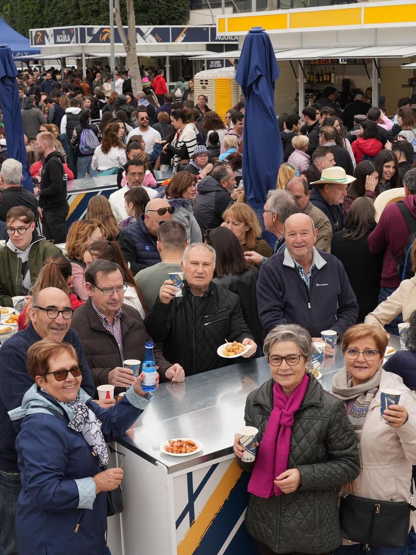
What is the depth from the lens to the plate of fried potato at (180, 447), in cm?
405.1
